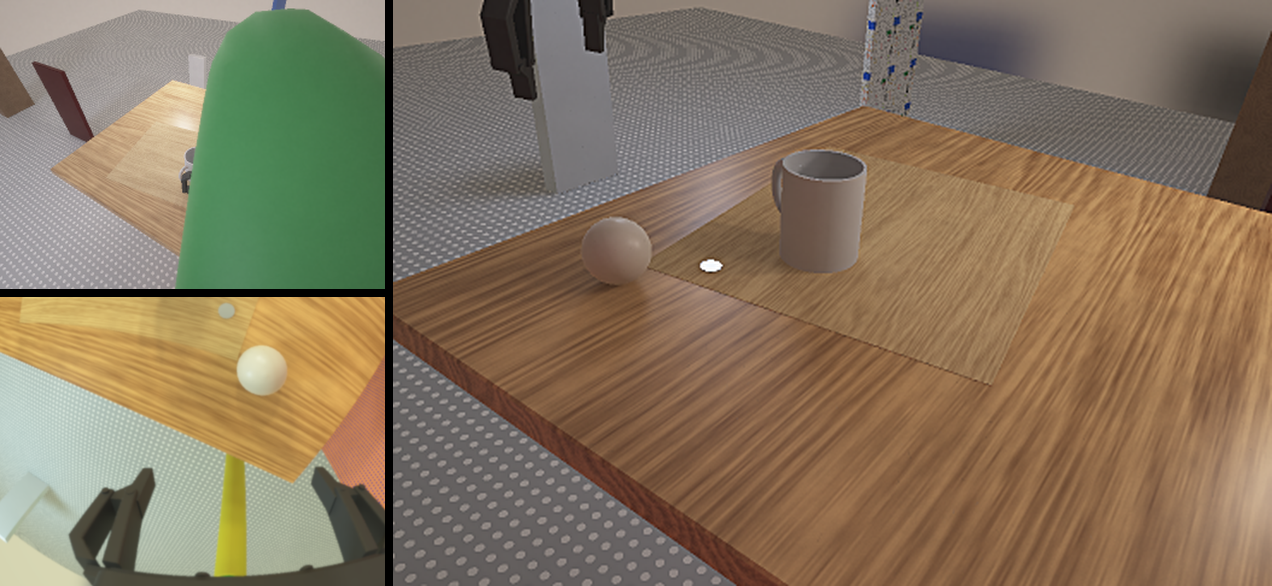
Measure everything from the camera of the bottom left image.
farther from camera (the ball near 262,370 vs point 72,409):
point 72,409
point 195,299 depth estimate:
221 mm
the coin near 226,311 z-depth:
220 mm
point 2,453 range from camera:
1829 mm
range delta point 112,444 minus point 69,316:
1178 mm
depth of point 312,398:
252 mm
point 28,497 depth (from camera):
1635 mm
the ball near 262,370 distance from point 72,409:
1479 mm
